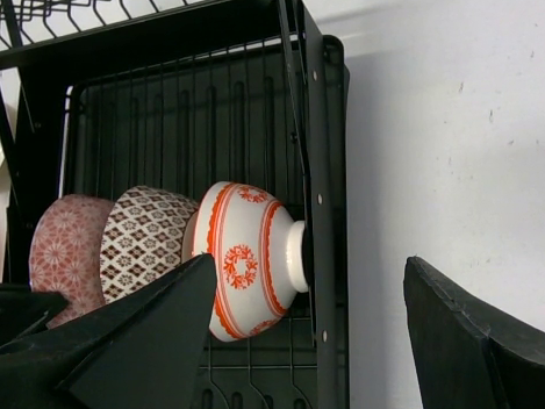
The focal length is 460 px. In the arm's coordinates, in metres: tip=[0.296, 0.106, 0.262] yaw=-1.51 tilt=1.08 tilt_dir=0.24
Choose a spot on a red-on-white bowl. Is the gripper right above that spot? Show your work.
Red-on-white bowl: at (246, 259)
Spot straight below the gripper: (416, 281)
Gap right in the picture ≈ -0.082 m
Gap up in the picture ≈ 0.011 m
Picture right, in the arm's axes = (cos(yaw), sin(yaw)) = (cos(-1.51), sin(-1.51)) = (0.061, -0.998)
Picture up, in the arm's axes = (-sin(yaw), cos(yaw)) = (0.998, 0.061)
Move = gap right × picture right + gap up × picture up = -0.082 × (0.061, -0.998) + 0.011 × (0.998, 0.061) = (0.006, 0.083) m
New position = tip + move = (0.296, 0.106) + (0.006, 0.083) = (0.302, 0.189) m
Distance to move = √(0.006² + 0.083²) = 0.083 m
Lined up (within 0.02 m)? 0.083 ≥ 0.02, so no
